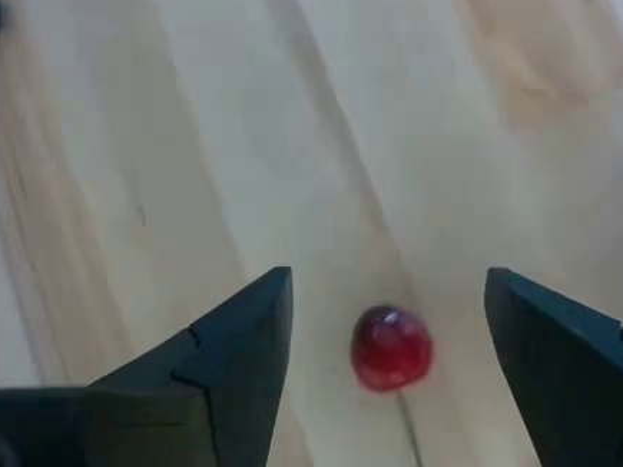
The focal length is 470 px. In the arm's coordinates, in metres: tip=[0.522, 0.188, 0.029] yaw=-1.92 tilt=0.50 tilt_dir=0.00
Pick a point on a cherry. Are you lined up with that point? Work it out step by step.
Cherry: at (391, 348)
Where the gripper would land: (410, 282)
Offset right in the image ≈ -0.004 m
Offset up in the image ≈ -0.016 m
Image right, in the arm's axes = (cos(yaw), sin(yaw)) = (cos(-1.92), sin(-1.92)) = (-0.342, -0.940)
Image up, in the arm's axes = (-sin(yaw), cos(yaw)) = (0.940, -0.342)
Move = offset right × image right + offset up × image up = -0.004 × (-0.342, -0.940) + (-0.016) × (0.940, -0.342) = (-0.014, 0.009) m
New position = tip + move = (0.522, 0.188) + (-0.014, 0.009) = (0.508, 0.197) m
Length of the move = √((-0.014)² + 0.009²) = 0.017 m
Lined up (within 0.02 m)? 0.017 < 0.02, so yes
